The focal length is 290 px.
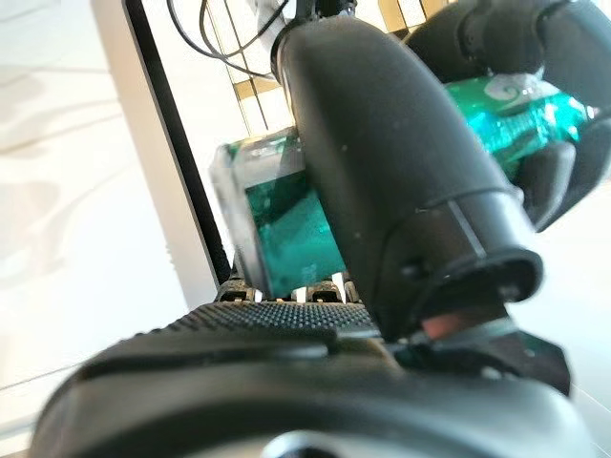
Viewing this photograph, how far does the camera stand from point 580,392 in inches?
14.65

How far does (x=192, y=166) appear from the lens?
336 millimetres

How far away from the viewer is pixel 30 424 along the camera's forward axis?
12.43 inches

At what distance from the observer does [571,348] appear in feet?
1.21

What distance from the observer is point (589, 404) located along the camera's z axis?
0.37 metres

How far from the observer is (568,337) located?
369 millimetres

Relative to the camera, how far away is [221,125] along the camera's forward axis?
33.0 centimetres

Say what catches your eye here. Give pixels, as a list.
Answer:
- can (277, 219)
